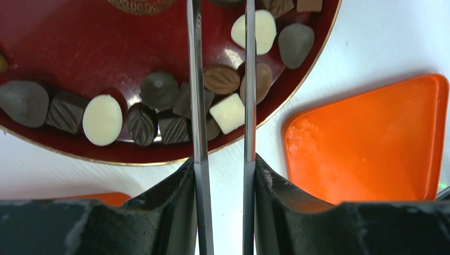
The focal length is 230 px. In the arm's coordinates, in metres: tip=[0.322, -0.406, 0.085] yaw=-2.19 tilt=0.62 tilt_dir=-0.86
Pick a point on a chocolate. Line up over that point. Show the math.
Chocolate: pixel (141, 120)
Spot straight below the gripper: (216, 134)
Gap right in the picture ≈ -0.060 m
Gap up in the picture ≈ 0.014 m
Picture right, in the arm's axes = (cos(yaw), sin(yaw)) = (cos(-2.19), sin(-2.19)) = (-0.580, -0.814)
Picture up, in the arm's axes = (-sin(yaw), cos(yaw)) = (0.814, -0.580)
Move = gap right * picture right + gap up * picture up = -0.060 * (-0.580, -0.814) + 0.014 * (0.814, -0.580) = (0.046, 0.041) m
Goal = tip + move = (0.322, -0.406) + (0.046, 0.041) = (0.368, -0.365) m
Length of the move = sqrt(0.046^2 + 0.041^2) = 0.062 m
Lined up before moving (within 0.02 m)? 0.062 >= 0.02, so no
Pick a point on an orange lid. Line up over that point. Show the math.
Orange lid: pixel (364, 142)
Spot straight below the gripper: (216, 134)
Gap right in the picture ≈ 0.165 m
Gap up in the picture ≈ -0.026 m
Picture right, in the arm's axes = (cos(yaw), sin(yaw)) = (cos(-2.19), sin(-2.19)) = (-0.580, -0.814)
Picture up, in the arm's axes = (-sin(yaw), cos(yaw)) = (0.814, -0.580)
Move = gap right * picture right + gap up * picture up = 0.165 * (-0.580, -0.814) + (-0.026) * (0.814, -0.580) = (-0.117, -0.119) m
Goal = tip + move = (0.322, -0.406) + (-0.117, -0.119) = (0.205, -0.525) m
Length of the move = sqrt((-0.117)^2 + (-0.119)^2) = 0.167 m
Lined up before moving (within 0.02 m)? 0.167 >= 0.02, so no
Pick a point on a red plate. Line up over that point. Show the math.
Red plate: pixel (81, 46)
Spot straight below the gripper: (216, 134)
Gap right in the picture ≈ -0.100 m
Gap up in the picture ≈ 0.071 m
Picture right, in the arm's axes = (cos(yaw), sin(yaw)) = (cos(-2.19), sin(-2.19)) = (-0.580, -0.814)
Picture up, in the arm's axes = (-sin(yaw), cos(yaw)) = (0.814, -0.580)
Move = gap right * picture right + gap up * picture up = -0.100 * (-0.580, -0.814) + 0.071 * (0.814, -0.580) = (0.116, 0.040) m
Goal = tip + move = (0.322, -0.406) + (0.116, 0.040) = (0.438, -0.366) m
Length of the move = sqrt(0.116^2 + 0.040^2) = 0.123 m
Lined up before moving (within 0.02 m)? 0.123 >= 0.02, so no
